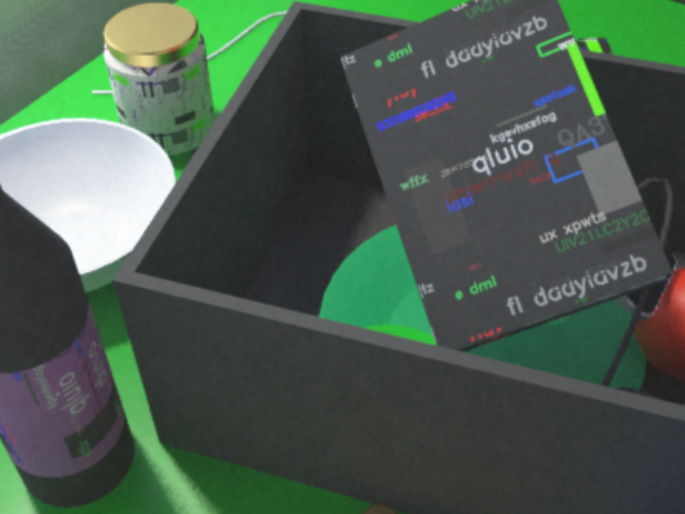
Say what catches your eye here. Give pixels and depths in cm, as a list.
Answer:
- bottle (14,311): 44.4 cm
- book (502,166): 50.8 cm
- jar (160,74): 74.6 cm

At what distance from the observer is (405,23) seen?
66.1 centimetres

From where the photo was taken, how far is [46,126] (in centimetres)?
75.2

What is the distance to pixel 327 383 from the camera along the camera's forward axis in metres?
0.497

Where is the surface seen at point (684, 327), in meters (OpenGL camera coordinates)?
(0.223, -0.046, -0.578)

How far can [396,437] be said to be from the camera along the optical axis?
0.516 meters

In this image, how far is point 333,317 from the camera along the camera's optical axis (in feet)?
2.158

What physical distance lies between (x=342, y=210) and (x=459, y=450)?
0.308 metres

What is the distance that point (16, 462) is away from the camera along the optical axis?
0.552 metres

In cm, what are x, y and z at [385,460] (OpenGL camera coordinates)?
(2.6, -12.3, -53.8)

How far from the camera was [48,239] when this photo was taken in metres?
0.459

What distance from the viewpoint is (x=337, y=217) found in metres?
0.758

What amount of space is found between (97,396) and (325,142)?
327 mm
